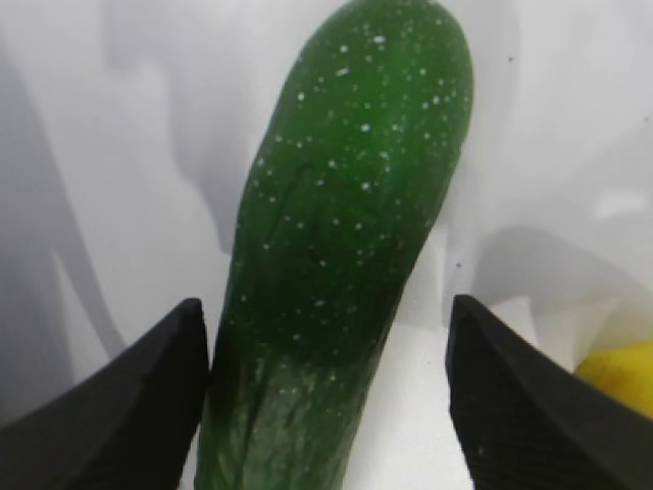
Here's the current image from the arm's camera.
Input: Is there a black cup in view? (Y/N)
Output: N
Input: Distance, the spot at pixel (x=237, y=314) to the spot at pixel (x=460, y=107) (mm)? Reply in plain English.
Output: They're about 62 mm apart.
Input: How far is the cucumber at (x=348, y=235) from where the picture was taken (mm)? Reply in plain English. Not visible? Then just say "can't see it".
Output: The depth is 95 mm.
